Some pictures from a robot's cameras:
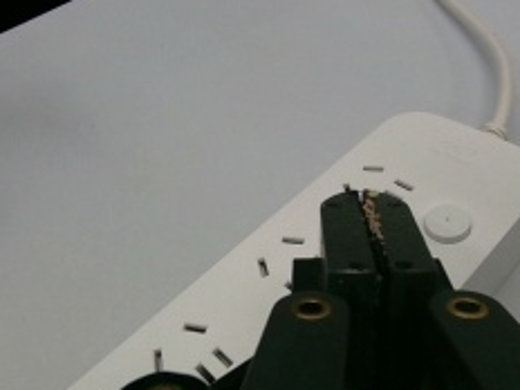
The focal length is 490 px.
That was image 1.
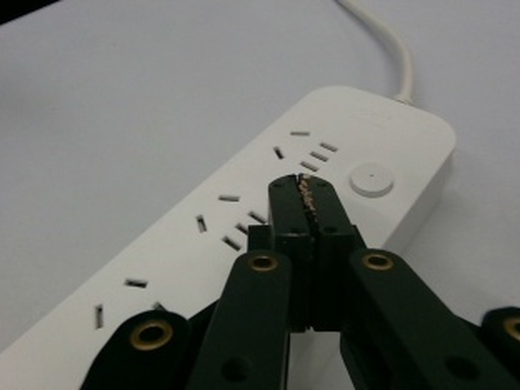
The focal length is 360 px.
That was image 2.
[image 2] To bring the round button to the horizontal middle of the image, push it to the left.
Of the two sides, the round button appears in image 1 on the right.
